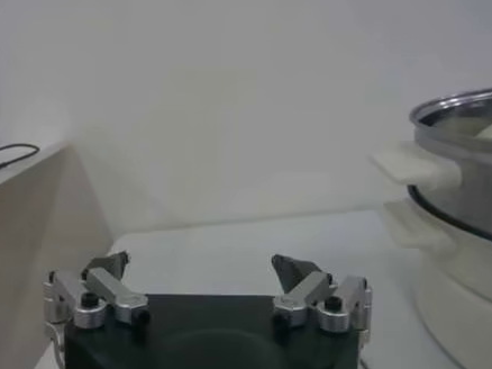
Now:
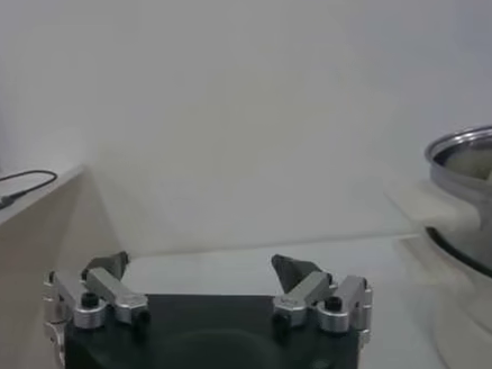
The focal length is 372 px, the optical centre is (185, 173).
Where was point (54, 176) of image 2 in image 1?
[36, 149]
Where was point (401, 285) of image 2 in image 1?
[385, 254]
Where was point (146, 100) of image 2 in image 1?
[131, 73]
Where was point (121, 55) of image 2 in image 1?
[105, 26]
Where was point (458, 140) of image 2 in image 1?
[444, 105]
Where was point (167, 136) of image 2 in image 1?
[153, 110]
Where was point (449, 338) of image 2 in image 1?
[430, 299]
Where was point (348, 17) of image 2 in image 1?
out of view
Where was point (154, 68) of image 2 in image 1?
[139, 39]
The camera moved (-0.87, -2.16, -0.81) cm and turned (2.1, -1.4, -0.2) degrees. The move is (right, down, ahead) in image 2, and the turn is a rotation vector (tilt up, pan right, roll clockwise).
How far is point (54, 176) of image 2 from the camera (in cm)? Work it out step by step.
Same point in image 1: (36, 149)
Lens distortion: small
With the camera's turn undone = (36, 149) rotated by (-2.1, 1.4, 0.2) degrees = (47, 162)
Shift in y = 162 − 176 = -14 px
Pixels from centre = 162 − 173 = -11 px
Depth = (focal length × move down − pixels from centre × move ahead) / shift = (372 × (-2.16) − (-11) × (-0.81)) / (-14) = (-803.52 − 8.91) / (-14) = -812.43 / (-14) = 58.0 cm
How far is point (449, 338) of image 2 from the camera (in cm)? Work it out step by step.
Same point in image 1: (430, 299)
Lens distortion: small
With the camera's turn undone = (430, 299) rotated by (-2.1, 1.4, 0.2) degrees = (446, 318)
Shift in y = 318 − 338 = -20 px
Pixels from centre = 318 − 173 = 145 px
Depth = (focal length × move down − pixels from centre × move ahead) / shift = (372 × (-2.16) − 145 × (-0.81)) / (-20) = (-803.52 − (-117.45)) / (-20) = -686.07 / (-20) = 34.3 cm
